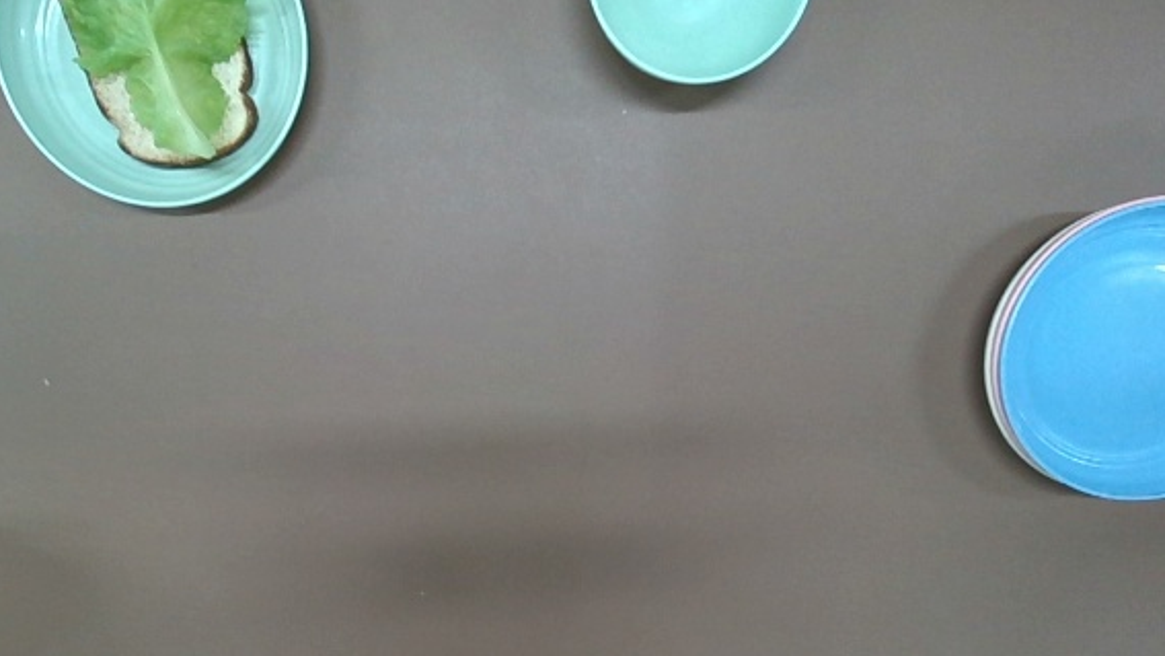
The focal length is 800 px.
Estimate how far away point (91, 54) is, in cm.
49.9
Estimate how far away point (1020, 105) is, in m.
0.520
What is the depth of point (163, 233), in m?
0.542
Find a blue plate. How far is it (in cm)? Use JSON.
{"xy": [1079, 379], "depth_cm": 54.4}
